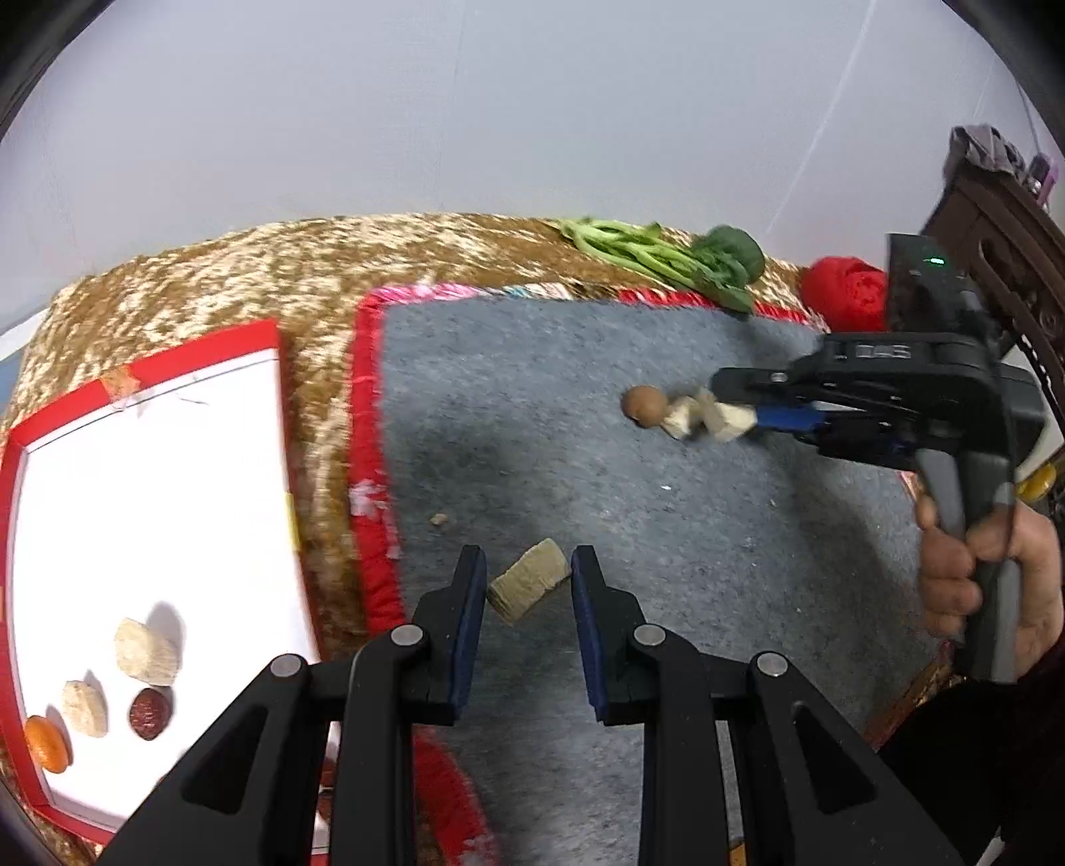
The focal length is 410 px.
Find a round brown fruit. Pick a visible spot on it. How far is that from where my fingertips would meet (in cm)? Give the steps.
Where the fingertips would meet: at (527, 558), depth ~ 13.1 cm
Round brown fruit: at (644, 405), depth ~ 22.8 cm
Forward = object depth - fingertip depth = 22.8 - 13.1 = 9.7 cm
Right of the fingertips ~ 6.7 cm
Down from the fingertips ~ -6.1 cm
Total distance = sqrt(forward**2 + right**2 + down**2) = sqrt(9.7**2 + 6.7**2 + (-6.1)**2) = 13.3 cm
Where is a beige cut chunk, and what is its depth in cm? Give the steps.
Position in the image: (530, 581)
Edges: (494, 609), (562, 552)
Size in pixels = sqrt((562 - 494)**2 + (609 - 552)**2) = 89 px
Real size ~ 2.6 cm
Depth = focal length * real size / size in pixels = 410 * 2.6 / 89 = 12.0 cm
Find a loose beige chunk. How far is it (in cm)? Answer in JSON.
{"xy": [681, 417], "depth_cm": 22.8}
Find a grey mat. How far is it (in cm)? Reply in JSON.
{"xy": [533, 414], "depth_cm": 21.7}
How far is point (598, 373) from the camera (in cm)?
24.6
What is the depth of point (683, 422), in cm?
22.8
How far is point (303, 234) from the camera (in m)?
0.258
